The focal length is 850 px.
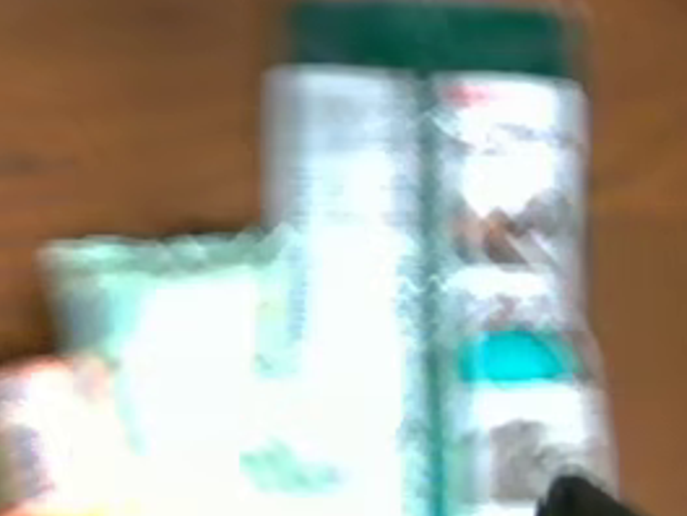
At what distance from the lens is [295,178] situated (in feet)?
1.164

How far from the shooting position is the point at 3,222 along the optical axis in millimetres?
328

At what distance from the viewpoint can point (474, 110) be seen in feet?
1.261

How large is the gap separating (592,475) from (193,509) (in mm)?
170

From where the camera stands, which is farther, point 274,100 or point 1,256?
point 274,100

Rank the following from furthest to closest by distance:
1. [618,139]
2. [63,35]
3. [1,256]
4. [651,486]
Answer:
[618,139]
[651,486]
[63,35]
[1,256]

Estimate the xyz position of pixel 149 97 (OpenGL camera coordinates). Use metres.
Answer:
(-0.084, 0.069, -0.353)

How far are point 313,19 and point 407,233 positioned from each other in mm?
106

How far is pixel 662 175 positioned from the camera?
413 millimetres

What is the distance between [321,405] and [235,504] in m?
0.051

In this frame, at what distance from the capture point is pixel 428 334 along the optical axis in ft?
1.163

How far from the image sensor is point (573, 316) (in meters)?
0.388

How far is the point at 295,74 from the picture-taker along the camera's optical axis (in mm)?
368

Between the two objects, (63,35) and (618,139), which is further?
(618,139)

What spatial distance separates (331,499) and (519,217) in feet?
0.475

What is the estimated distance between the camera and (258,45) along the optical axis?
370 mm

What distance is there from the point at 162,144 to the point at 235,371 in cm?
10.0

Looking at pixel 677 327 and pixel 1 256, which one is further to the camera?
pixel 677 327

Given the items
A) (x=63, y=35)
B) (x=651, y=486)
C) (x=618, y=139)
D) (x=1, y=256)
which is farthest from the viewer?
(x=618, y=139)

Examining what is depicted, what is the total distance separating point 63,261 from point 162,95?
8.3 centimetres

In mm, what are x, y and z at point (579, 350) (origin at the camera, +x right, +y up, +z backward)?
(100, -39, -383)

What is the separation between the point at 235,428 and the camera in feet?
1.092

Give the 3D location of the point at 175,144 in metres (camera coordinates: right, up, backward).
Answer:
(-0.072, 0.048, -0.353)
